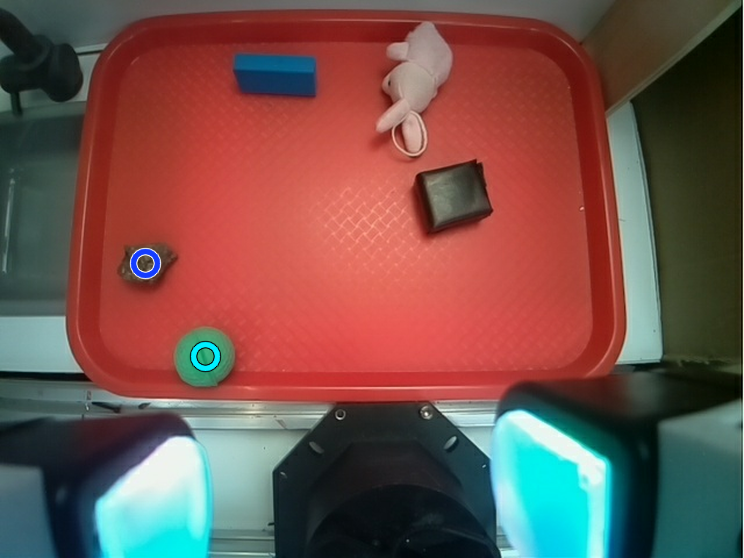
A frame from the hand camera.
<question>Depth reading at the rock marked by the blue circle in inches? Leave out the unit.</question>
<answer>10.9</answer>
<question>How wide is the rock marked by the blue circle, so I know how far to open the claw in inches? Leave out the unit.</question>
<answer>1.5</answer>
